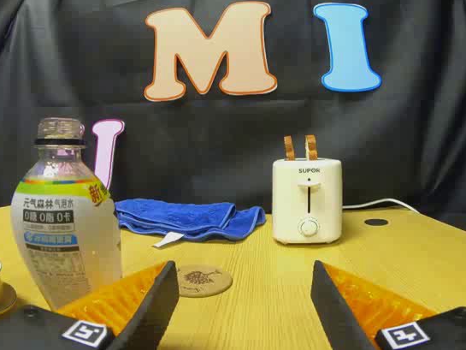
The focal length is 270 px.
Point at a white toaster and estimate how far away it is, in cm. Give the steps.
Pixel: (304, 178)
Edges: (272, 201), (341, 201)
Span in pixels = 341 - 272 = 69 px
Actual span ≈ 12.3 cm
Depth = focal length × actual span / span in pixels = 270 × 12.3 / 69 = 48.1 cm
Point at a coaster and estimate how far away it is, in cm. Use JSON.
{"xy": [205, 281], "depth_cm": 33.3}
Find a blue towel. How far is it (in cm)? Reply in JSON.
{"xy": [152, 216], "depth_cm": 58.4}
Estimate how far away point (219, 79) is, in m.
0.73
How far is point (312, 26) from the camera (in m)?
0.70
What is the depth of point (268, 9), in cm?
71.2
